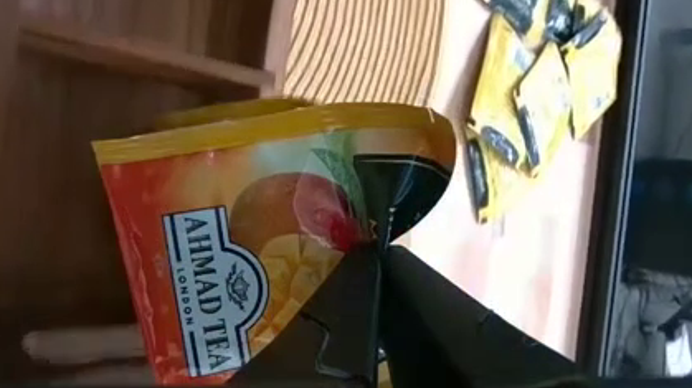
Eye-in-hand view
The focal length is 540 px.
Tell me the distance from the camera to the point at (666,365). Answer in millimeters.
Maybe 2628 millimeters.
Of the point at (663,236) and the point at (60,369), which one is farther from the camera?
The point at (663,236) is deeper.
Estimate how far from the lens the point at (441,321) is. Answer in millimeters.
About 73 millimeters.
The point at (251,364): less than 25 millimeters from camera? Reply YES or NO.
NO
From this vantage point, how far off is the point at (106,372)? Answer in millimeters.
Its depth is about 134 millimeters.
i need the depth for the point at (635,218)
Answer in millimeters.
Estimated at 2354 millimeters.
